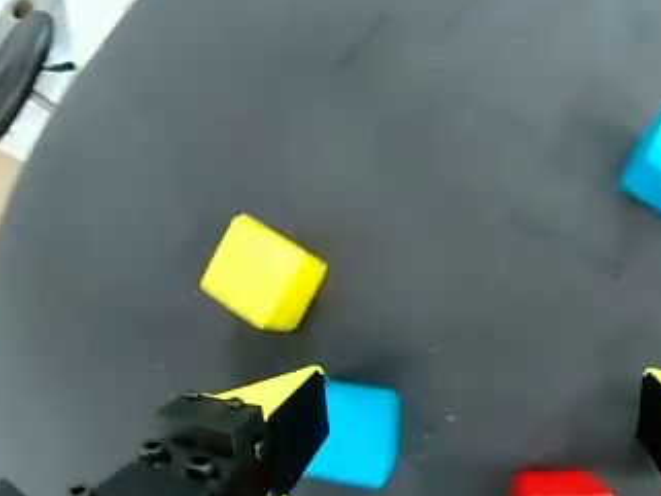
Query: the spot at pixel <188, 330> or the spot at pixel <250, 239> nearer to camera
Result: spot at pixel <250, 239>
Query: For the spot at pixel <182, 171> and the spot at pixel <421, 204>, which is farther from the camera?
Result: spot at pixel <182, 171>
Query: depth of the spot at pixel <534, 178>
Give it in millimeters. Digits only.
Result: 159
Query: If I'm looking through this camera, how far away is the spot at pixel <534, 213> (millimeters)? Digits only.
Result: 156
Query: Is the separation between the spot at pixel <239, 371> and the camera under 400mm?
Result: Yes.
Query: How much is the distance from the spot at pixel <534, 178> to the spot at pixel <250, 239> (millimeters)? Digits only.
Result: 113
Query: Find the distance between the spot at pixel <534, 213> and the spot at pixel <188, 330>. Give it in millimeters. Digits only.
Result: 157
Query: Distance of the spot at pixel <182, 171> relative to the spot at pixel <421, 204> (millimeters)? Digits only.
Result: 117
